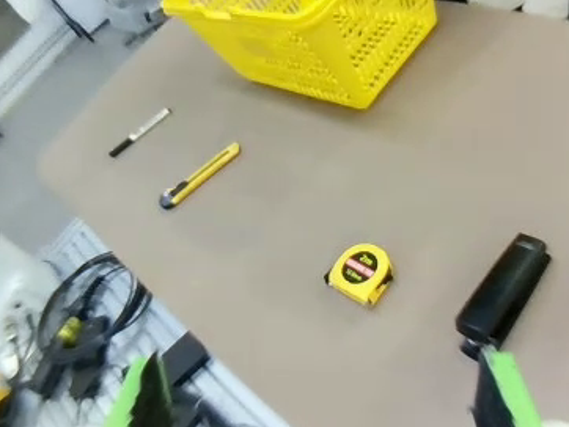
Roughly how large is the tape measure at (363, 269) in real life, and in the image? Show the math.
True size ~ 6.0 cm
Edges: (347, 296), (377, 246)
Size in pixels = sqrt((377 - 347)**2 + (296 - 246)**2) = 58 px
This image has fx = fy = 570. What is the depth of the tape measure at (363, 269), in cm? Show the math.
Depth = focal length * true size / size in pixels = 570 * 6.0 / 58 = 59.0 cm
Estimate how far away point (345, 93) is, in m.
0.72
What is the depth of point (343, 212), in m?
0.66
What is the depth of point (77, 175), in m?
1.01
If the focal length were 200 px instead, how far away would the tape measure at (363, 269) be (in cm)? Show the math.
Depth = focal length * true size / size in pixels = 200 * 6.0 / 58 = 20.7 cm
